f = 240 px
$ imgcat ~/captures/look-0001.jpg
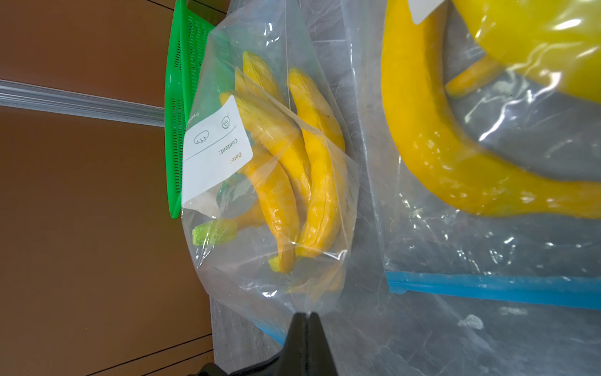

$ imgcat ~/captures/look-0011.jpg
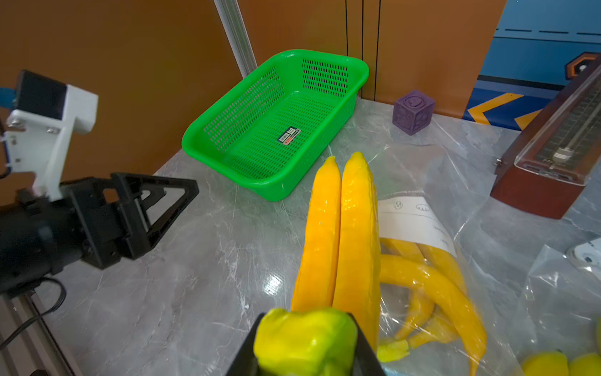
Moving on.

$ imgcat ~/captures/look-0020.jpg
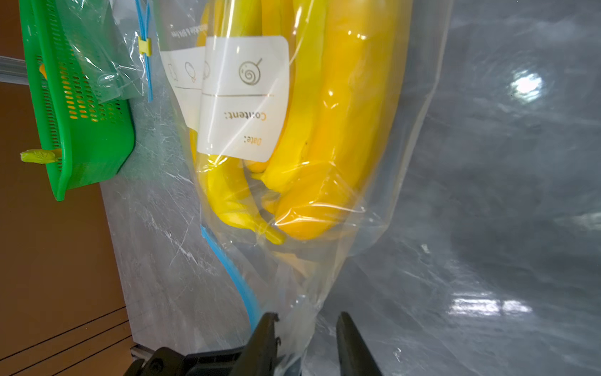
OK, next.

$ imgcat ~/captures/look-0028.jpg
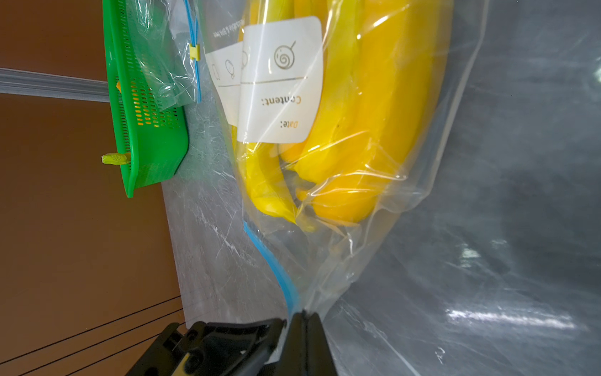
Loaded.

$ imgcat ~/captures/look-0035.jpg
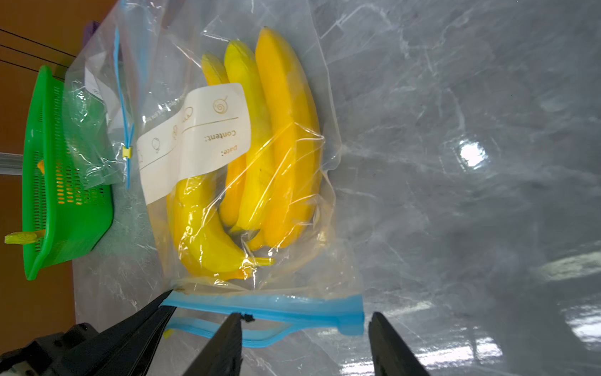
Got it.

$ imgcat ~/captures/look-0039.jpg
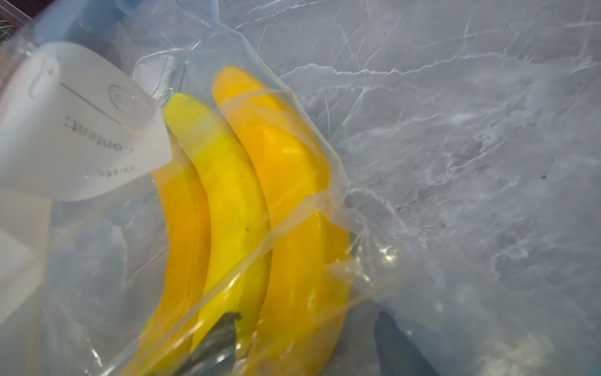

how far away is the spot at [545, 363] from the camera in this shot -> 8.7 cm
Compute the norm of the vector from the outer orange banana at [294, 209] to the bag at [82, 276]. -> 19.6 cm
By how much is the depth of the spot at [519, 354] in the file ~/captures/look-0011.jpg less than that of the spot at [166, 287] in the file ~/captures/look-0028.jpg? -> 44.3 cm
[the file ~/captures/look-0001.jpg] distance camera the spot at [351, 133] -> 22.0 cm
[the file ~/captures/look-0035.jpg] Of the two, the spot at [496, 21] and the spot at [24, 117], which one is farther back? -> The spot at [24, 117]
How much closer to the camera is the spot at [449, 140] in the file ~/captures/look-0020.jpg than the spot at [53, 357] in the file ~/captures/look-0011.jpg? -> 25.6 cm
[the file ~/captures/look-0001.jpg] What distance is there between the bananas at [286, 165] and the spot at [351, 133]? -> 6.8 cm
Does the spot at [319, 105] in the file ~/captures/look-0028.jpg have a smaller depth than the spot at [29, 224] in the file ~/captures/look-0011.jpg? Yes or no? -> Yes
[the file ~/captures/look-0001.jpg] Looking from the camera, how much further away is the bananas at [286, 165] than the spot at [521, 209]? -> 9.3 cm
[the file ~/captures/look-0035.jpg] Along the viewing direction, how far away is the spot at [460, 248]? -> 14.0 cm
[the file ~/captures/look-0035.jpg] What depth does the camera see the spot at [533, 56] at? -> 12.5 cm
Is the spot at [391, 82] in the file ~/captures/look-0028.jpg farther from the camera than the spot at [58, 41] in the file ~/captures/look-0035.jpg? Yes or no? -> No
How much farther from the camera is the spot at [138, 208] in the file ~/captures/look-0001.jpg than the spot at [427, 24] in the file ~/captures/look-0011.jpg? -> 21.3 cm
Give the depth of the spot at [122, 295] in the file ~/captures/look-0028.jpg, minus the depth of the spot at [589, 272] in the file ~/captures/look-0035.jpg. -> 54.0 cm
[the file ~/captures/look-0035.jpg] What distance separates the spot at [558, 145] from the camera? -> 11.7 cm
